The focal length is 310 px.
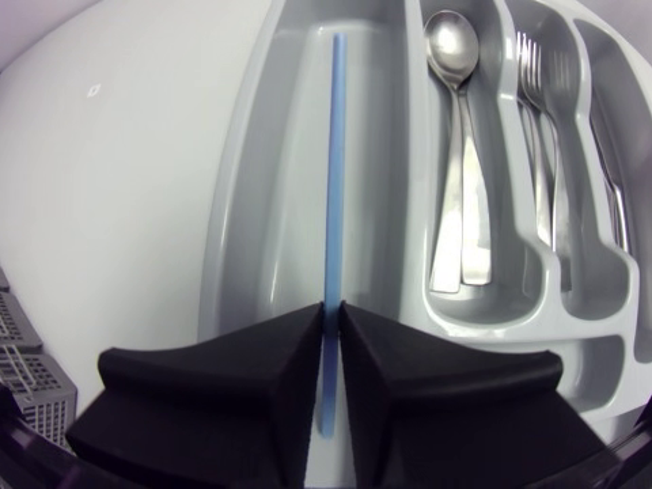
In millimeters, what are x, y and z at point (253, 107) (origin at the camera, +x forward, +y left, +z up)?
(136, 36, 66)

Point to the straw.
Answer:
(333, 162)

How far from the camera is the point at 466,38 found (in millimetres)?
168

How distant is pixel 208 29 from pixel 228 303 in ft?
0.854

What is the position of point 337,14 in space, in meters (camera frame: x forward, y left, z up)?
(0.195, -0.008, 0.181)

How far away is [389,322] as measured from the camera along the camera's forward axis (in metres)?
0.076

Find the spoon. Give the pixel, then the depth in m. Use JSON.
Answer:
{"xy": [453, 136], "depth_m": 0.169}

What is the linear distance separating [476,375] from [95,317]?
0.239 meters

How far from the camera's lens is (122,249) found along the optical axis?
186 millimetres

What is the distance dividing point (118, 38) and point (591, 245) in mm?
502

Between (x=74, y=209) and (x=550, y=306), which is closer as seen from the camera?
(x=550, y=306)

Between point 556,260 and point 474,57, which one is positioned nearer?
point 556,260

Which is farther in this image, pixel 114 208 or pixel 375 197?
pixel 114 208

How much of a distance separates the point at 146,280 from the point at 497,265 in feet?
0.707

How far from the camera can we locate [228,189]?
12.9 cm

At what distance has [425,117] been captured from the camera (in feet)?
0.408

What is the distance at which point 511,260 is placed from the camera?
13.8 cm

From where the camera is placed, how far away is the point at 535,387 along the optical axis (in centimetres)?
4.0

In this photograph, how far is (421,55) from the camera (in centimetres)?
13.0
